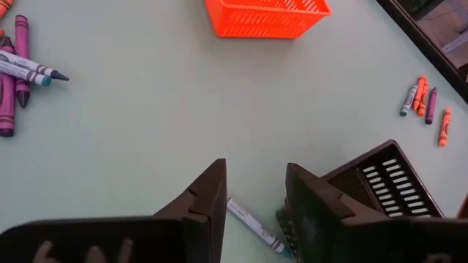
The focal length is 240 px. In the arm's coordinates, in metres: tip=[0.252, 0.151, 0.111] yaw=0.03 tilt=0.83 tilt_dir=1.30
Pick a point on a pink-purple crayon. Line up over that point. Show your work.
Pink-purple crayon: pixel (22, 25)
Where the gripper would land: (206, 204)
Offset right in the picture ≈ -0.178 m
Offset up in the picture ≈ 0.145 m
Picture right, in the arm's axes = (cos(yaw), sin(yaw)) = (cos(0.03), sin(0.03)) = (1.000, 0.030)
Picture up, in the arm's axes = (-sin(yaw), cos(yaw)) = (-0.030, 1.000)
Move = offset right * picture right + offset up * picture up = -0.178 * (1.000, 0.030) + 0.145 * (-0.030, 1.000) = (-0.182, 0.140) m
Target = tip + move = (0.252, 0.151) + (-0.182, 0.140) = (0.070, 0.291) m
Length of the move = sqrt((-0.182)^2 + 0.140^2) = 0.230 m
Lined up to begin with (within 0.02 m)? 0.230 >= 0.02, so no
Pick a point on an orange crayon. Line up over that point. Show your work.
Orange crayon: pixel (447, 112)
Where the gripper would land: (206, 204)
Offset right in the picture ≈ 0.399 m
Offset up in the picture ≈ 0.162 m
Picture right, in the arm's axes = (cos(yaw), sin(yaw)) = (cos(0.03), sin(0.03)) = (1.000, 0.030)
Picture up, in the arm's axes = (-sin(yaw), cos(yaw)) = (-0.030, 1.000)
Move = offset right * picture right + offset up * picture up = 0.399 * (1.000, 0.030) + 0.162 * (-0.030, 1.000) = (0.394, 0.174) m
Target = tip + move = (0.252, 0.151) + (0.394, 0.174) = (0.646, 0.325) m
Length of the move = sqrt(0.394^2 + 0.174^2) = 0.431 m
Lined up to begin with (within 0.02 m)? 0.431 >= 0.02, so no
